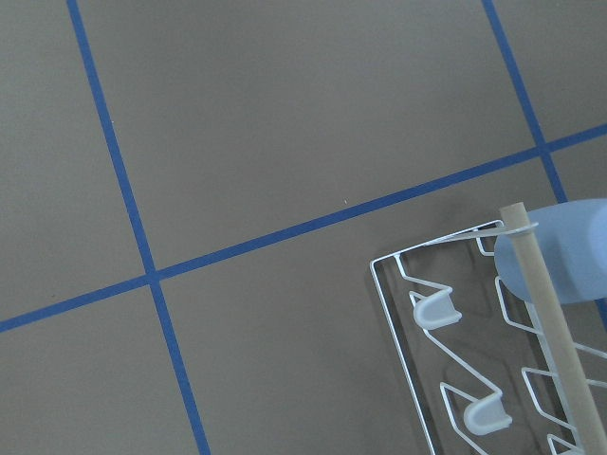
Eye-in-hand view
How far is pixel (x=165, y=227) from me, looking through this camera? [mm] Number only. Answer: 434
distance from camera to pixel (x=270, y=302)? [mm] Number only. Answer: 427
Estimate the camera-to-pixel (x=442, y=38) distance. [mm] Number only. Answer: 442
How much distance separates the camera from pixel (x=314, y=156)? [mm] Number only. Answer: 436
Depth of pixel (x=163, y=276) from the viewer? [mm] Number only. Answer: 431
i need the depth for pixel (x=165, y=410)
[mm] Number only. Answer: 422
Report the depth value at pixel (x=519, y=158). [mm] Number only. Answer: 433
